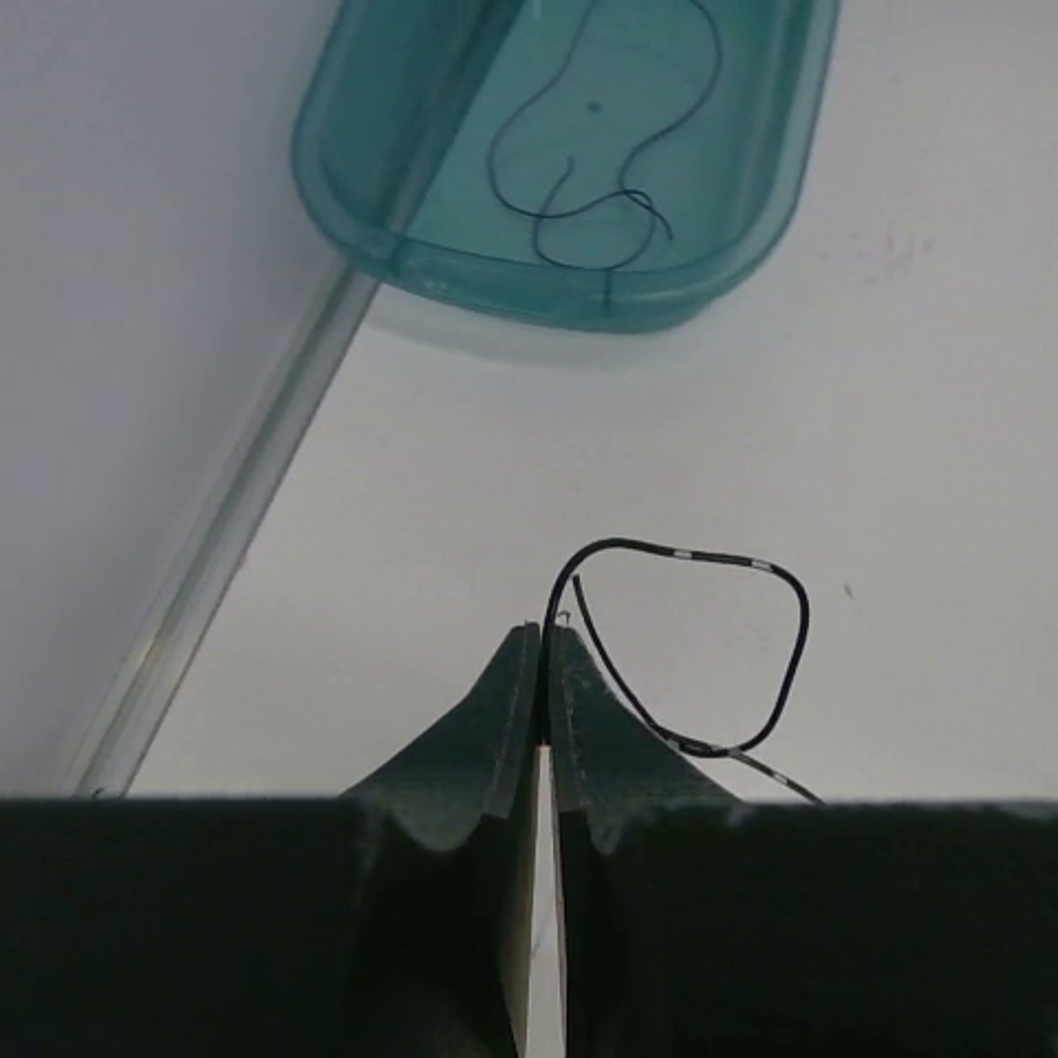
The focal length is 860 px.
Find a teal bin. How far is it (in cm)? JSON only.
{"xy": [560, 164], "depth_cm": 51.1}
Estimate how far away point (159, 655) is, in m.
0.468
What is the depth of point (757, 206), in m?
0.397
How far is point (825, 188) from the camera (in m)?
0.491
